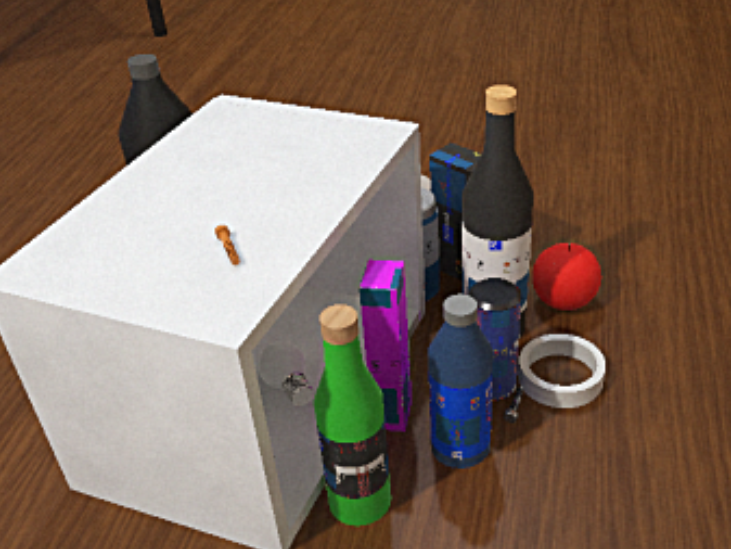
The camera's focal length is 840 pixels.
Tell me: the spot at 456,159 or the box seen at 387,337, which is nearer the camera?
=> The box seen at 387,337 is closer to the camera.
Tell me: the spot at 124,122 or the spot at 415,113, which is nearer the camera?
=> The spot at 124,122 is closer to the camera.
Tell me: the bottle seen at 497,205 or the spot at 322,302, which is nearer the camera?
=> The bottle seen at 497,205 is closer to the camera.
